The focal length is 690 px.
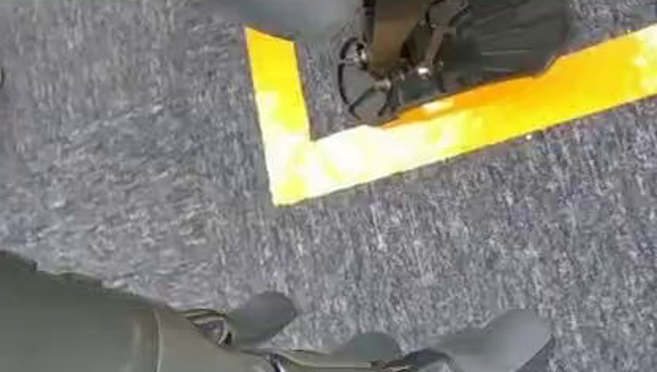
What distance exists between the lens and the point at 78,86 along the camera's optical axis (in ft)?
3.166

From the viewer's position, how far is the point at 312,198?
76.6cm

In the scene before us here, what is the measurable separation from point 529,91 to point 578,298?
20.2 cm

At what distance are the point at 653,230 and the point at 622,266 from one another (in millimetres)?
42

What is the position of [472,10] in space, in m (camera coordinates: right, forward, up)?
(0.144, 0.671, 0.176)

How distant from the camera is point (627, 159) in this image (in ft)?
1.993

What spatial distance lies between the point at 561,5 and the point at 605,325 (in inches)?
11.86

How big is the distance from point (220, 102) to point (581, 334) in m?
0.488

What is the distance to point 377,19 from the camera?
52.3 centimetres

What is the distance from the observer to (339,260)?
74.3 centimetres

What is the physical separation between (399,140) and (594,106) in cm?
19.9

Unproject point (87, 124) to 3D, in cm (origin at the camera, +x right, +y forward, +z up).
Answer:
(-32.6, 94.9, 8.5)

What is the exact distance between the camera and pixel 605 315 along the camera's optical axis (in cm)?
60.6

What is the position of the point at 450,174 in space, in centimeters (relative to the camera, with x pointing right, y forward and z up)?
(12.4, 69.0, 1.2)

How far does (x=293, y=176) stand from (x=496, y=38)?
0.893 ft

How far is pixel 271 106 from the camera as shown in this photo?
0.805m

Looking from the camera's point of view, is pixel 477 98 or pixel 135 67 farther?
pixel 135 67

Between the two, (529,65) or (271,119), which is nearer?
(529,65)

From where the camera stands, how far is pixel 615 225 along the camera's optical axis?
60.8cm

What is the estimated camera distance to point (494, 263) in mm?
660

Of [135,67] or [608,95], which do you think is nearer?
[608,95]
